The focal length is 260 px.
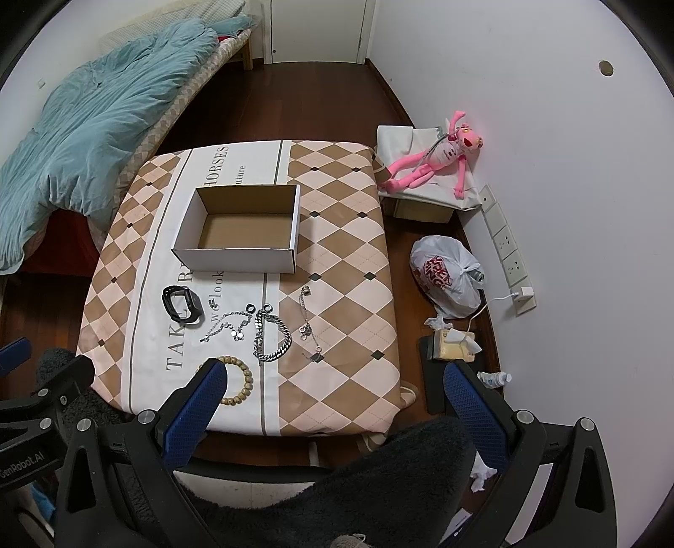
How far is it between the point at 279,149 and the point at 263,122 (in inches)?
40.42

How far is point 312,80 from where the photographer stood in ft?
5.04

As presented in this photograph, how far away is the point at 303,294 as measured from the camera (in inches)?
14.95

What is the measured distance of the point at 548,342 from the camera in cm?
51.3

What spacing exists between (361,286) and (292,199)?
0.18 meters

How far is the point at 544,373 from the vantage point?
515 mm

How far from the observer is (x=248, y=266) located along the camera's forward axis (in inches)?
14.44

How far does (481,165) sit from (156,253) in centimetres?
97.5

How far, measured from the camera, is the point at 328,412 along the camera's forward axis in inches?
12.49

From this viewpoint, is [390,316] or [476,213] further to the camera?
[476,213]

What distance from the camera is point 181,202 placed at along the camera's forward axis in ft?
1.41

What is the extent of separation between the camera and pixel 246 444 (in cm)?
64.1

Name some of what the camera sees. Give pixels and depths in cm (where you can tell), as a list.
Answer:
- empty white cardboard box [236, 255]: 33.5 cm
- thick silver chain bracelet [272, 333]
- wooden bead bracelet [240, 382]
- fine necklace [306, 328]
- black wristband [182, 304]: 35.5 cm
- thin silver chain [228, 326]

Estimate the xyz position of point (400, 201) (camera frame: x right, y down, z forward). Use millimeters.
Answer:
(227, -297, 843)

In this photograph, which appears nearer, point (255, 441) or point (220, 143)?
point (255, 441)

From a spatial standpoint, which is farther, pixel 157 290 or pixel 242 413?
pixel 157 290

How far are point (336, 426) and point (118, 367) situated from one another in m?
0.36

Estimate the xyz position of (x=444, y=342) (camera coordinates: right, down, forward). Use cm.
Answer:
(33.7, 16.9, 74.0)
